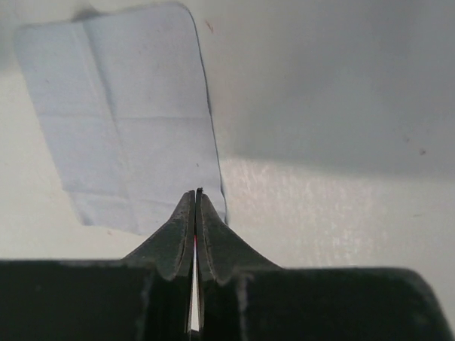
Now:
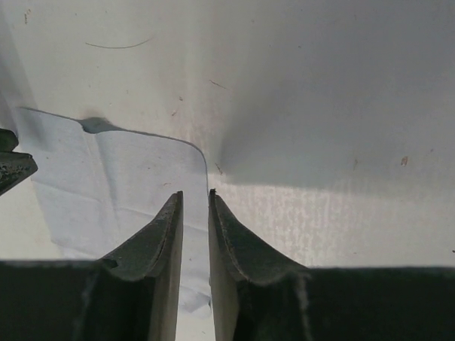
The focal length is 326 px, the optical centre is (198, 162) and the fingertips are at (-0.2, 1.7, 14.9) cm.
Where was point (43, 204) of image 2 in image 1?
[50, 143]
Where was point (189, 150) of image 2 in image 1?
[177, 14]
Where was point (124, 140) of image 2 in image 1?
[113, 27]
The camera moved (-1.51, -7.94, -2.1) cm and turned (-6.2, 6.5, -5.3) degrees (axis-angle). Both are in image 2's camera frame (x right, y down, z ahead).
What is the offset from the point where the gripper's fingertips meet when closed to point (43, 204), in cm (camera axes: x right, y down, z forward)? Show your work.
Same point in image 1: (50, 143)
Lens distortion: small
Without the rotation = (50, 143) rotated by (6.2, -6.5, 5.3) degrees = (4, 88)
Parallax in y = 88 - 204 = -116 px
Pixels from centre = 88 - 162 = -74 px
Depth = (focal length · move down - pixels from centre · move ahead) / parallax = (326 · (-7.94) - (-74) · (-2.1)) / (-116) = (-2588.44 - 155.4) / (-116) = -2743.84 / (-116) = 23.7 cm
Right of the camera = (x - centre x) · depth / focal length = (43 - 198) · 23.7 / 326 = -11.3 cm
Down from the camera = (y - centre y) · depth / focal length = (204 - 162) · 23.7 / 326 = 3.1 cm
Offset = (right, down, depth) - fingertips = (-11.3, 3.1, 23.7) - (-0.2, 1.7, 14.9) = (-11.1, 1.4, 8.8) cm
Between the fingers? no
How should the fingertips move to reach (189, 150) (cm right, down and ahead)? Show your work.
Same point in image 1: (177, 14)
Lens distortion: small
Without the rotation = (177, 14) rotated by (6.2, -6.5, 5.3) degrees = (154, -36)
Parallax in y = -36 - 150 = -186 px
Pixels from centre = -36 - 162 = -198 px
Depth = (focal length · move down - pixels from centre · move ahead) / parallax = (326 · (-7.94) - (-198) · (-2.1)) / (-186) = (-2588.44 - 415.8) / (-186) = -3004.24 / (-186) = 16.2 cm
Right of the camera = (x - centre x) · depth / focal length = (189 - 198) · 16.2 / 326 = -0.4 cm
Down from the camera = (y - centre y) · depth / focal length = (150 - 162) · 16.2 / 326 = -0.6 cm
Offset = (right, down, depth) - fingertips = (-0.4, -0.6, 16.2) - (-0.2, 1.7, 14.9) = (-0.2, -2.3, 1.3) cm
Between the fingers? no
